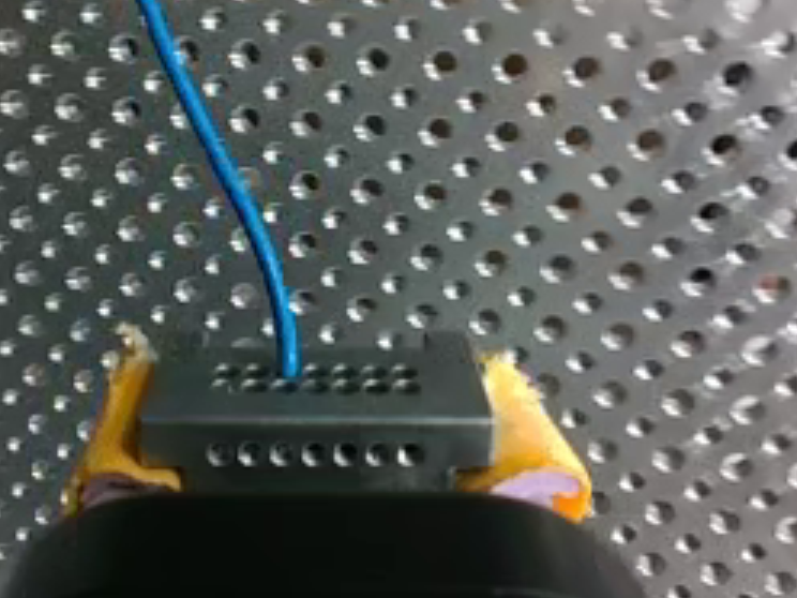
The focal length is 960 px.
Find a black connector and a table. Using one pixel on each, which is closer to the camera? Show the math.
Black connector: pixel (316, 393), depth ≈ 11.7 cm
Table: pixel (657, 172), depth ≈ 28.1 cm
Compare the depths: 11.7 < 28.1
Closer to the camera: black connector
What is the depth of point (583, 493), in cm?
11.7
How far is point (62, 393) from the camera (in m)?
0.357
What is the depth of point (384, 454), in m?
0.113
